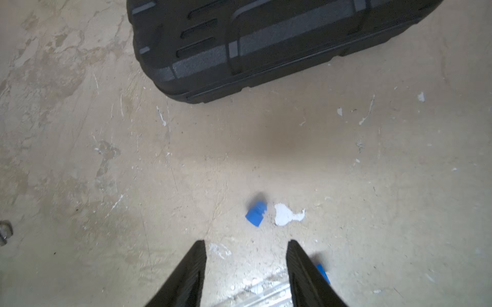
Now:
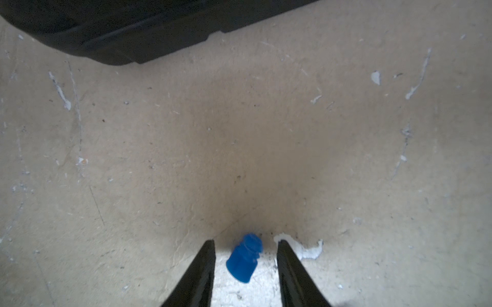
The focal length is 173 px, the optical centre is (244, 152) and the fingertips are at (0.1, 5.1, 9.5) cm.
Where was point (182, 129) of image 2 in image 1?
[224, 138]
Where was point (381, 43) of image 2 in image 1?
[343, 91]
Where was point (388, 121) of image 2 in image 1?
[348, 137]
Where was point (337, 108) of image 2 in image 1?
[315, 129]
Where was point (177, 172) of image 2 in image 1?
[220, 162]
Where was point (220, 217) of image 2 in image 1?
[243, 191]
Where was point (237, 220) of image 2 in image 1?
[253, 193]
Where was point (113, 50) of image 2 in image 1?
[197, 99]
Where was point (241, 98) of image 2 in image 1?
[258, 122]
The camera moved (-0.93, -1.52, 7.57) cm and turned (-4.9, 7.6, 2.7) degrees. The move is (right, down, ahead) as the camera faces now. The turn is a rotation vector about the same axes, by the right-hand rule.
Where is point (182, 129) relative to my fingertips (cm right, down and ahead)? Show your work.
Same point in image 1: (224, 138)
Lens distortion: small
With the camera's turn undone = (224, 138) rotated by (4.9, -7.6, -2.7) degrees = (199, 124)
Shift in x = 199 - 182 = 17 px
Pixels from centre = 199 - 244 = -45 px
Depth = (focal length * move right - pixels from centre * move ahead) / shift = (173 * (-0.93) - (-45) * 7.57) / 17 = (-160.89 - (-340.65)) / 17 = 179.76 / 17 = 10.6 cm
Right of the camera = (x - centre x) * depth / focal length = (182 - 244) * 10.6 / 173 = -3.8 cm
Down from the camera = (y - centre y) * depth / focal length = (129 - 152) * 10.6 / 173 = -1.4 cm
Offset = (right, down, depth) - fingertips = (-3.8, -1.4, 10.6) - (0.1, 5.1, 9.5) = (-3.9, -6.5, 1.1) cm
Between the fingers? no
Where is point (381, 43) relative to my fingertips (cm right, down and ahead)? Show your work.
Same point in image 1: (343, 91)
Lens distortion: small
With the camera's turn undone = (343, 91) rotated by (4.9, -7.6, -2.7) degrees = (314, 74)
Shift in x = 314 - 381 = -67 px
Pixels from centre = 314 - 244 = 70 px
Depth = (focal length * move right - pixels from centre * move ahead) / shift = (173 * (-0.93) - 70 * 7.57) / (-67) = (-160.89 - 529.9) / (-67) = -690.79 / (-67) = 10.3 cm
Right of the camera ~ 8.2 cm
Down from the camera ~ -6.2 cm
Offset = (right, down, depth) - fingertips = (8.2, -6.2, 10.3) - (0.1, 5.1, 9.5) = (8.1, -11.3, 0.8) cm
Between the fingers? no
